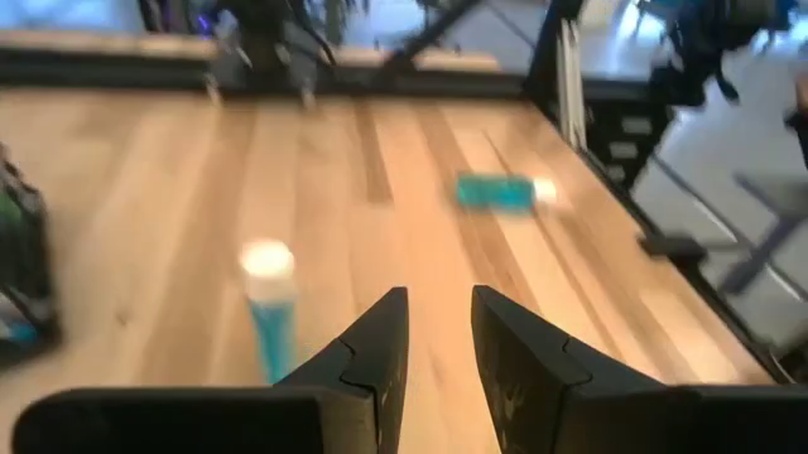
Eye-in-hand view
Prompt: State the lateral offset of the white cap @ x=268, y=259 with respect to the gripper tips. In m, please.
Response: Something like 0.073m to the left.

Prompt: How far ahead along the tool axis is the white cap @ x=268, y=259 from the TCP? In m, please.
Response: Roughly 0.072m.

